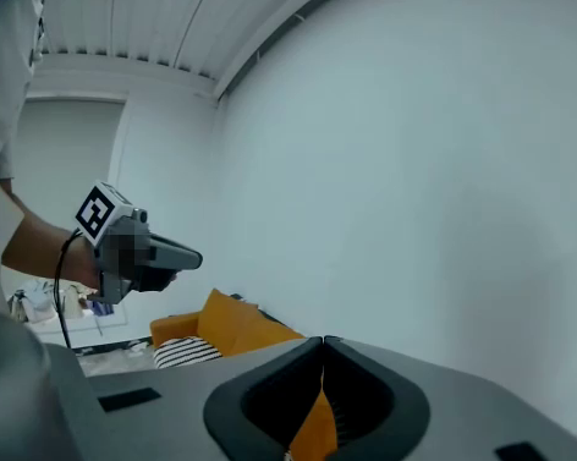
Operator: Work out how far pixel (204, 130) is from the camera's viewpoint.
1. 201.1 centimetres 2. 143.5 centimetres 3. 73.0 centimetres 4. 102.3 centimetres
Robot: 1. 201.1 centimetres
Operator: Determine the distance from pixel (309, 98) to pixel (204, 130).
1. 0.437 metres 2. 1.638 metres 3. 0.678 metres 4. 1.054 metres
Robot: 2. 1.638 metres
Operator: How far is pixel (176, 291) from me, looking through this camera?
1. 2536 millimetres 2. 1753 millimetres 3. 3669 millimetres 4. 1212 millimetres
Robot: 2. 1753 millimetres
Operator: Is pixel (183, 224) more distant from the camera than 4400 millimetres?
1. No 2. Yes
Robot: 1. No
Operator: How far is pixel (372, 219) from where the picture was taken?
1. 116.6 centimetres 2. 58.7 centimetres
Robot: 2. 58.7 centimetres
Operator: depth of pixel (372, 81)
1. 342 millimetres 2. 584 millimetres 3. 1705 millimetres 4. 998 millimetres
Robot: 2. 584 millimetres
